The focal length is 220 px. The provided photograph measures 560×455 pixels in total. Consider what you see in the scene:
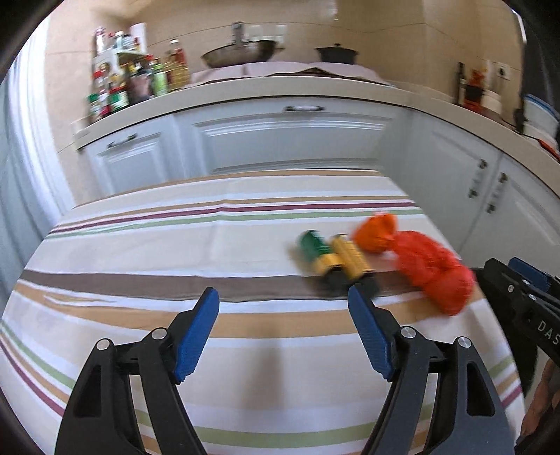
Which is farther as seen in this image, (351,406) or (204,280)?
(204,280)

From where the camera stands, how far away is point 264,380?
125 mm

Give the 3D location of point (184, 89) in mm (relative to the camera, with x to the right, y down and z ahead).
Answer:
(-298, -441, 486)

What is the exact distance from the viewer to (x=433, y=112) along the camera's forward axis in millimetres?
473

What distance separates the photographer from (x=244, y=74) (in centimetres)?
54.8

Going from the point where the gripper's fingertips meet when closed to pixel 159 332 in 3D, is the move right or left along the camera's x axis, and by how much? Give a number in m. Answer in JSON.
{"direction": "left", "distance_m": 0.050}

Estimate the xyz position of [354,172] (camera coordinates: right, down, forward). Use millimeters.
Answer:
(134, -118, 375)

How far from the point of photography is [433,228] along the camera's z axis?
24.4 centimetres

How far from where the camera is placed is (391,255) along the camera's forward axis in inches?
8.30

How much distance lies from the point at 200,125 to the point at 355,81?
49.0 centimetres

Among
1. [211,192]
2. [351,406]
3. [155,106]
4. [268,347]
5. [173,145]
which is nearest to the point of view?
[351,406]

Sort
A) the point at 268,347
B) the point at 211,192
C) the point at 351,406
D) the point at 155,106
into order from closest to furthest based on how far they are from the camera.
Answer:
the point at 351,406, the point at 268,347, the point at 211,192, the point at 155,106

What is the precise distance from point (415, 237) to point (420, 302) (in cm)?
6.2

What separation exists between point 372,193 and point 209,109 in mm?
509

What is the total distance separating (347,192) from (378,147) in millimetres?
506

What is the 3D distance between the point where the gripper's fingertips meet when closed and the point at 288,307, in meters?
0.049

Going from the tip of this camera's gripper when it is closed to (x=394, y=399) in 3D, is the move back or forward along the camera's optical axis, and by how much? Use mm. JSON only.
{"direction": "back", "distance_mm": 88}

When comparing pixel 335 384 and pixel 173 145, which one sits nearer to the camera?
pixel 335 384

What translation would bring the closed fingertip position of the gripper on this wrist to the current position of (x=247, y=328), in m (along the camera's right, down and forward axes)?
(-0.028, 0.039, 0.027)

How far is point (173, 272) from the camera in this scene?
0.663ft

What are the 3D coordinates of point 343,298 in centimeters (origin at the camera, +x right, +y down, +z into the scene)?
(5.3, 5.5, 17.6)

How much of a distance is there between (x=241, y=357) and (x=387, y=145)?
2.617 feet

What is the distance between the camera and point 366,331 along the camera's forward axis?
87mm

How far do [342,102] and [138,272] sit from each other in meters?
0.677

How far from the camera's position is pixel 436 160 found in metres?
0.542

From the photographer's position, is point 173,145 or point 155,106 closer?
point 155,106

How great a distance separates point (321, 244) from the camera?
0.199m
